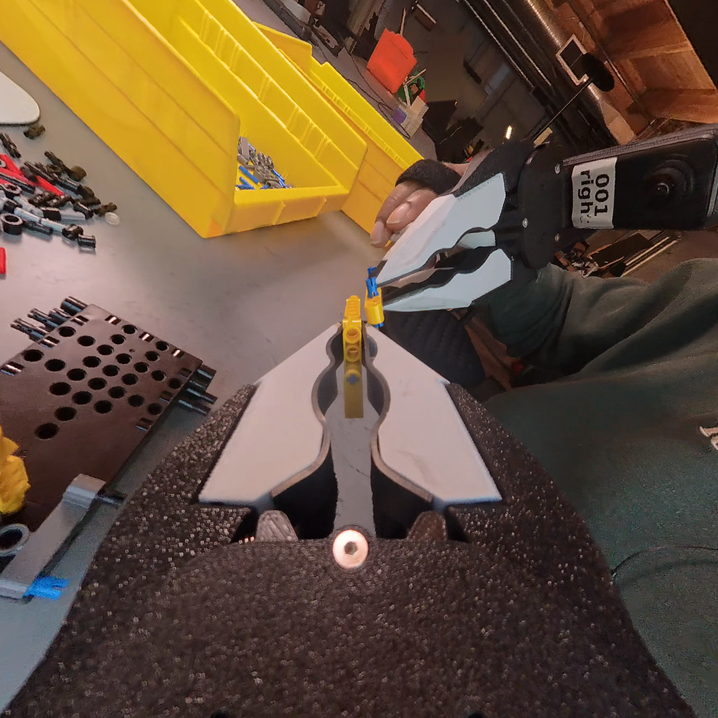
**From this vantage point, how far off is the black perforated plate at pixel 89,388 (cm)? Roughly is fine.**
~13 cm.

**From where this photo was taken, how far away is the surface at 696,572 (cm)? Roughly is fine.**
~15 cm.

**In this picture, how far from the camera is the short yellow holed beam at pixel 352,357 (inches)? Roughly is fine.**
~5 in.

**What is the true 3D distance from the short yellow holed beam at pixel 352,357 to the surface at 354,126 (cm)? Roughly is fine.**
~38 cm.

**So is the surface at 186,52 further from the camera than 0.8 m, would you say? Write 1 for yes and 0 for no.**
0

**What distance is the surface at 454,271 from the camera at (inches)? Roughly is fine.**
~7 in.

